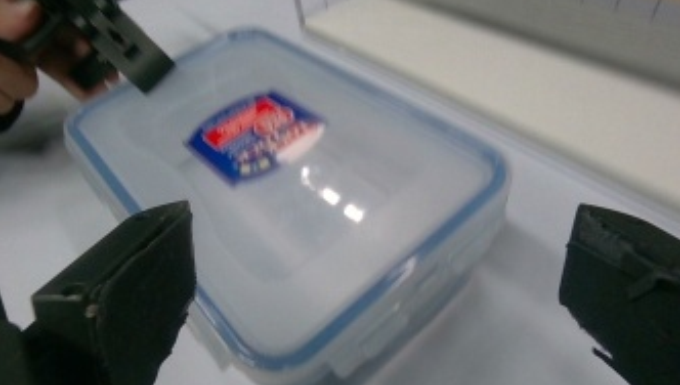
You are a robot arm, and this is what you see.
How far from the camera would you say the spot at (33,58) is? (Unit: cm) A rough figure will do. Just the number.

27

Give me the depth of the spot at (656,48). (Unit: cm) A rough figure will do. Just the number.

30

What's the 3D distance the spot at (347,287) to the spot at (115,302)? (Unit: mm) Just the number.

82

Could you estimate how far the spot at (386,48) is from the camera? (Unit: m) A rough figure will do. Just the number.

0.34

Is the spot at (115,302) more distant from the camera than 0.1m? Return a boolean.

false

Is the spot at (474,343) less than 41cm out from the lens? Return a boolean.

true

